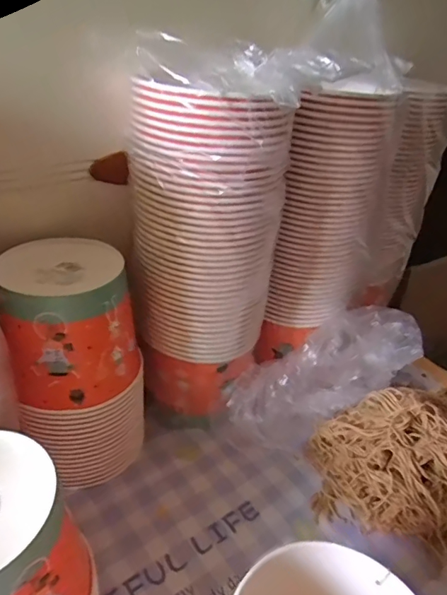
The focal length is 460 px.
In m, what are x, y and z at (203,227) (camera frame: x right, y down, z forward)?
(-0.021, -0.072, 0.473)

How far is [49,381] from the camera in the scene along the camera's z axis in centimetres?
47.1

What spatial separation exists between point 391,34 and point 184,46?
79.9 cm

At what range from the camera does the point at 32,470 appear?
0.35 metres

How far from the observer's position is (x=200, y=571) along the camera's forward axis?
485 millimetres

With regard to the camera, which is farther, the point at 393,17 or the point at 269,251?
the point at 393,17

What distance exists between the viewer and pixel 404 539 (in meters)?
0.52

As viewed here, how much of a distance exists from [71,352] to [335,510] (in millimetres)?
361

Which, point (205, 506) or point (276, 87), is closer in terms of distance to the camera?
point (276, 87)

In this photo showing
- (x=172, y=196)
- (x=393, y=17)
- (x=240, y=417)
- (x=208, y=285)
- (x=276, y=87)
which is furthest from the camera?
(x=393, y=17)

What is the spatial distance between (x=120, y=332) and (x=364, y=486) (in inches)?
13.59

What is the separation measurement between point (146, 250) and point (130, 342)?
0.10 metres

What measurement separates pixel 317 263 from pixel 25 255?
0.35 metres

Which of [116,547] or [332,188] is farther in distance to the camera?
[332,188]

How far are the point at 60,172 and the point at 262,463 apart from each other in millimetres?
443

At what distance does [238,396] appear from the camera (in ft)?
1.95

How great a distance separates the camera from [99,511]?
535 millimetres

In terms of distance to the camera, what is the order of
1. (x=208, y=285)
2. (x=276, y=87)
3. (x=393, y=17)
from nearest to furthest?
(x=276, y=87) < (x=208, y=285) < (x=393, y=17)

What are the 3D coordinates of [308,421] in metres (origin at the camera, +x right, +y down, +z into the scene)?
(0.117, 0.170, 0.631)

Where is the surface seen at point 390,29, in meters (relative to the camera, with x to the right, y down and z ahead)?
(0.378, -0.609, 1.048)

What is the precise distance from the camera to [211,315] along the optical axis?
53.5 centimetres

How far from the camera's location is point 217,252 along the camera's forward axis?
1.615 ft

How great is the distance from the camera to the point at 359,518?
1.774 feet
